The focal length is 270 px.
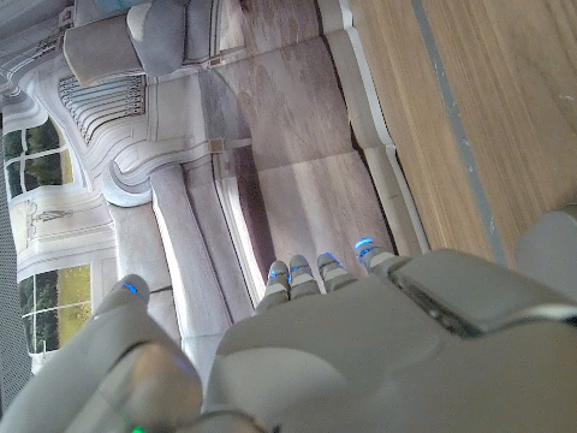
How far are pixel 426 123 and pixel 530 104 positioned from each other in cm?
14.6

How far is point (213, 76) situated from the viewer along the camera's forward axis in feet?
1.646

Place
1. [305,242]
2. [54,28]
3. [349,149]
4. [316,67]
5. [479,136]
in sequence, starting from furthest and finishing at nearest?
[54,28] → [316,67] → [349,149] → [305,242] → [479,136]

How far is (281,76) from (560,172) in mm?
406

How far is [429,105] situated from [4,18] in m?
1.051

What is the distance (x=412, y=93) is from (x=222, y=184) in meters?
0.271

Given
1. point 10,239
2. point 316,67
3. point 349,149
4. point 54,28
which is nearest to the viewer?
point 349,149

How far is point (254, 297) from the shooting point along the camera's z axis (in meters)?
0.405

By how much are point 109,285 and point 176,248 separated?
0.213 m

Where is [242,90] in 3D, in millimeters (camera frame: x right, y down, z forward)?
(-86, -207, 483)

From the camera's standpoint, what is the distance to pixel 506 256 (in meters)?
0.244

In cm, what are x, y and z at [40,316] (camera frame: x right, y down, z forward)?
(-51.5, 19.1, 48.6)

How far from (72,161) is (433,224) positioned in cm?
73.8

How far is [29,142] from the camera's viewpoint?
1.955ft

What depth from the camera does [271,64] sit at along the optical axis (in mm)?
496

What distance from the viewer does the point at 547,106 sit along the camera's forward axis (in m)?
0.179

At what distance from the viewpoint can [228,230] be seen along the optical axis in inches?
15.85

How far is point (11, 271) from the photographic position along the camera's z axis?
1.040m

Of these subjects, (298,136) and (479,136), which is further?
(298,136)

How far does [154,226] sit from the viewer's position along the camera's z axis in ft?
1.578

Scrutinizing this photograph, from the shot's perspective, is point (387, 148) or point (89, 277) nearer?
point (387, 148)

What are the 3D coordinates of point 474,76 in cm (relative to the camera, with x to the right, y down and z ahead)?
(14.4, -10.1, 23.5)

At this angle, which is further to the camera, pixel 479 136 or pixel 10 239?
pixel 10 239
